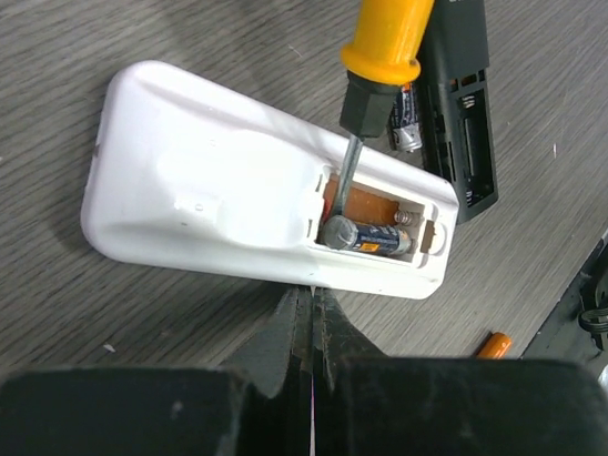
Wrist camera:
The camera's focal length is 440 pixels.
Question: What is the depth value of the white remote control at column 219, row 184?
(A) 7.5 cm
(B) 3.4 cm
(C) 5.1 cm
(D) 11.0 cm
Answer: (D)

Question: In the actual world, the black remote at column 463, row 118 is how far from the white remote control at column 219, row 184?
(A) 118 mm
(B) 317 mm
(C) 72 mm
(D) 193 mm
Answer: (A)

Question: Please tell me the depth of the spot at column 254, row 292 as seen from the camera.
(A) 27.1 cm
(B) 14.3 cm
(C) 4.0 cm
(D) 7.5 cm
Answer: (B)

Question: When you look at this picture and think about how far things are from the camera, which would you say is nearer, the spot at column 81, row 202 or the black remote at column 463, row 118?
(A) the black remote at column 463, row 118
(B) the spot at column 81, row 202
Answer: (B)

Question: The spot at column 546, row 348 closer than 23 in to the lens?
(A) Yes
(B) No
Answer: (A)

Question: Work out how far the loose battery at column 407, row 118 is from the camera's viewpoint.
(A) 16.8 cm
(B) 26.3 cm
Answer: (A)

